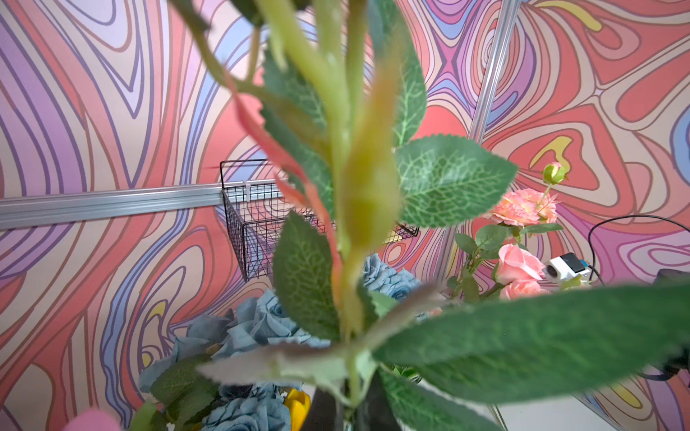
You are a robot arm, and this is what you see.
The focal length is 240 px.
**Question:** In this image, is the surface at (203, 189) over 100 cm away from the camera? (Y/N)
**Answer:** N

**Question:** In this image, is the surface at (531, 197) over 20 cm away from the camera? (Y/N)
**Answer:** Y

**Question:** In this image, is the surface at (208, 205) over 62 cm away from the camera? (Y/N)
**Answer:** N

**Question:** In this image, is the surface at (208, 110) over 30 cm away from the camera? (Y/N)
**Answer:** Y

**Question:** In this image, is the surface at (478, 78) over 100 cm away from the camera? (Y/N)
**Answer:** N

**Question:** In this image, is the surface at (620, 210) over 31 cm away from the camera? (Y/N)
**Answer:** Y

